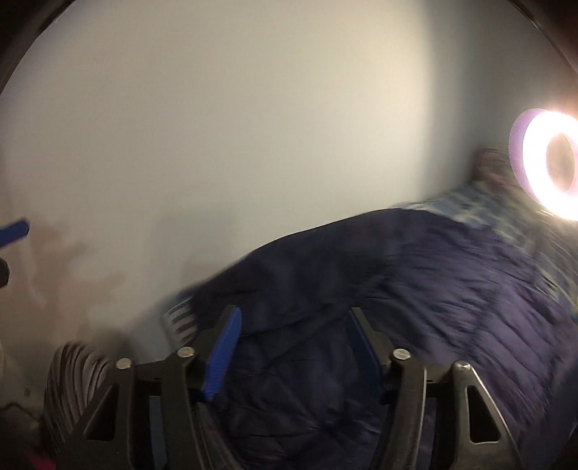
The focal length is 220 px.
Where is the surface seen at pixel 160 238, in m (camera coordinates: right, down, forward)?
(-0.216, -0.009, 0.324)

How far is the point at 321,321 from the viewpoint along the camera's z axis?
346mm

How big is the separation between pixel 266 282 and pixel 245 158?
223 millimetres

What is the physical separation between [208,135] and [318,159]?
0.221 metres

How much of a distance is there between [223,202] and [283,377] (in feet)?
0.961

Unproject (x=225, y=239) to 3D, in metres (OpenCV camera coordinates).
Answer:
(-0.122, -0.008, 0.399)

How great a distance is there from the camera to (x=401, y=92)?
426 millimetres

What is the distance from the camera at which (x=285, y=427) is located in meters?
0.219

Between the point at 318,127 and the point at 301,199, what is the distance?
5.93 inches

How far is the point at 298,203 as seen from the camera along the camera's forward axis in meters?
0.450

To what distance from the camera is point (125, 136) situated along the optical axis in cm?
21.3

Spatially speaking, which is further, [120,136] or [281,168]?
[281,168]

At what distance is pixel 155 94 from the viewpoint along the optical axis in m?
0.206

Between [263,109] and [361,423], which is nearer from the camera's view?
[361,423]

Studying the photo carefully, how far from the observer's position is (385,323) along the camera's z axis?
1.047ft

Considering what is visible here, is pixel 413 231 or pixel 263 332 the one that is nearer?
pixel 263 332

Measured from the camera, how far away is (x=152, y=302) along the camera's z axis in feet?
1.222

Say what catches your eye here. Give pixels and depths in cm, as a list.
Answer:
- jacket (432, 288): 35.1 cm
